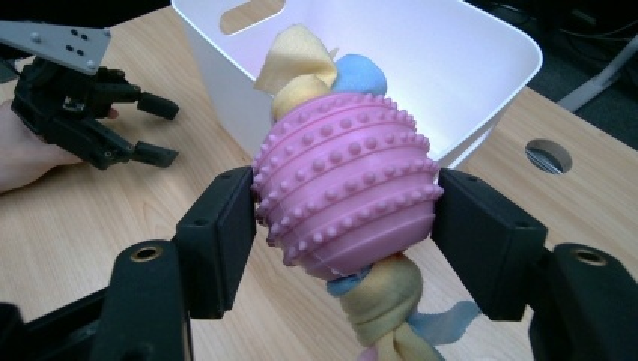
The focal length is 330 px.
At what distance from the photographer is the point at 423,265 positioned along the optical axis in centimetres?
29.4

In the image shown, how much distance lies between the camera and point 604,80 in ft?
4.361

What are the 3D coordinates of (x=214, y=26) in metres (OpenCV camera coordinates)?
(-0.101, -0.150, 0.316)

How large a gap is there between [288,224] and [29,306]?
0.315 metres

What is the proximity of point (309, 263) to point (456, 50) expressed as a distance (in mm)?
273

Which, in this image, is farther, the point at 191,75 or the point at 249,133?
the point at 191,75

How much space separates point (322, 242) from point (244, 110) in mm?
205

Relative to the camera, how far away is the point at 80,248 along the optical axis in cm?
30.1

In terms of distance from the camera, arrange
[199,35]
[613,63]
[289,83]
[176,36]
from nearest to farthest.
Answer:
[289,83] < [199,35] < [176,36] < [613,63]

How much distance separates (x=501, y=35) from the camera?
25.4 cm

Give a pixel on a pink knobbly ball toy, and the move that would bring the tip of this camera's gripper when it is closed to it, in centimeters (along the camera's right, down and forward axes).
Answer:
(346, 197), offset (-0.2, -0.2, -3.1)

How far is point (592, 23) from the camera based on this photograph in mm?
1668

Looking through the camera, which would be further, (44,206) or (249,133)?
(44,206)

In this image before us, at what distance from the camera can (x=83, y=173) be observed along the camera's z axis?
34.6 cm

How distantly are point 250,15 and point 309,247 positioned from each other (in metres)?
0.517

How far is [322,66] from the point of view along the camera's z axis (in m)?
0.106

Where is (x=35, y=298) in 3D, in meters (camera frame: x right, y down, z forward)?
(-0.240, 0.101, 0.276)

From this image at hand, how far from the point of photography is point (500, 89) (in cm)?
26.9
